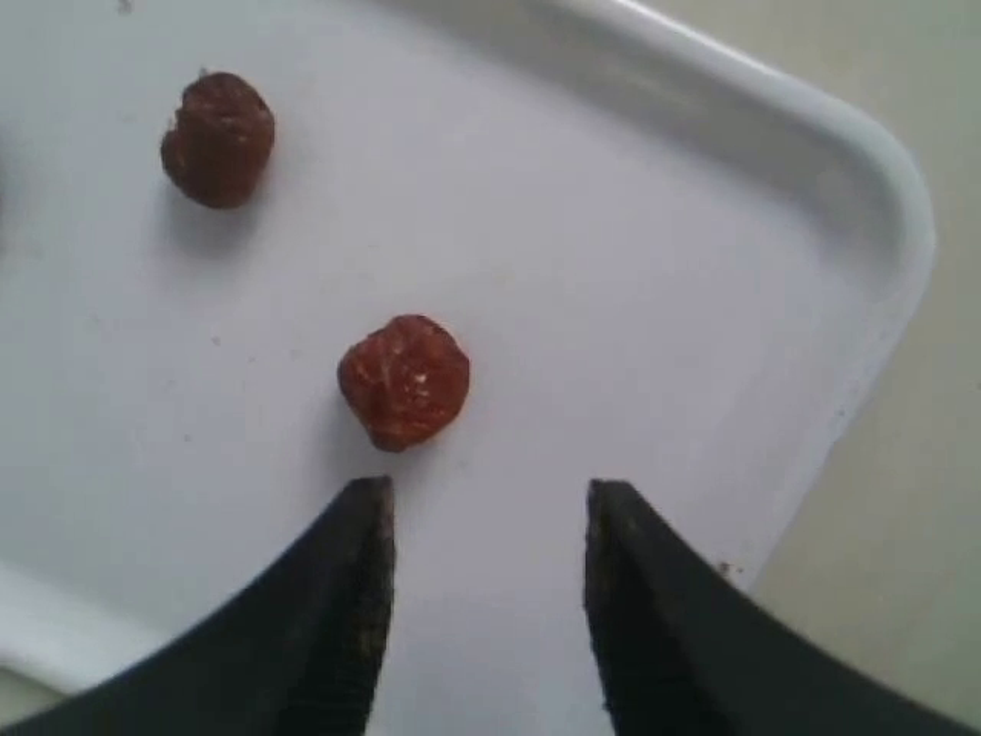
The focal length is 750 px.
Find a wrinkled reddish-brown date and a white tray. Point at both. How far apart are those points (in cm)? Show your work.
Wrinkled reddish-brown date: at (403, 379), depth ≈ 14.7 cm
White tray: at (672, 249), depth ≈ 16.1 cm
Gap in the image plane ≈ 6.2 cm
Depth gap = 16.1 − 14.7 = 1.4 cm
Straight-line distance = √(gap in the image plane² + depth gap²) = √(6.2² + 1.4²) = 6.4 cm
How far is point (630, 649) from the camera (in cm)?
9.2
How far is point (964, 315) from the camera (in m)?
0.16
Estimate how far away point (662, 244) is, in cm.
16.1
